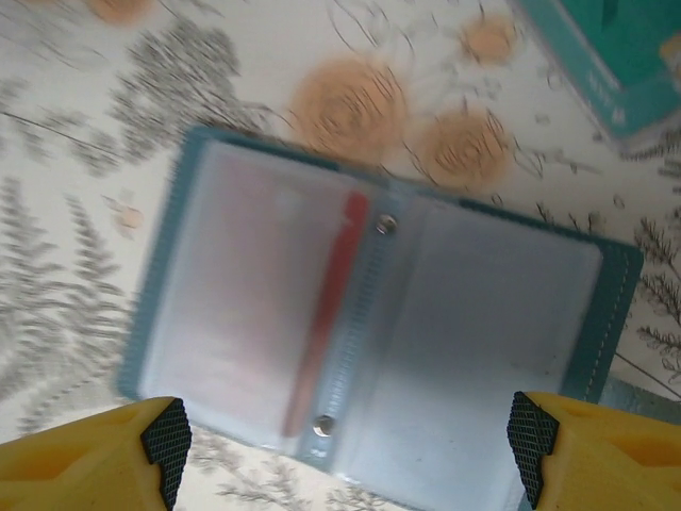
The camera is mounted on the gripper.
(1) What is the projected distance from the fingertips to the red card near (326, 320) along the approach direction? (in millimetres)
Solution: 43 mm
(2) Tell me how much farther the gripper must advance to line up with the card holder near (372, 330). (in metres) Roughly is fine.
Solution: 0.04 m
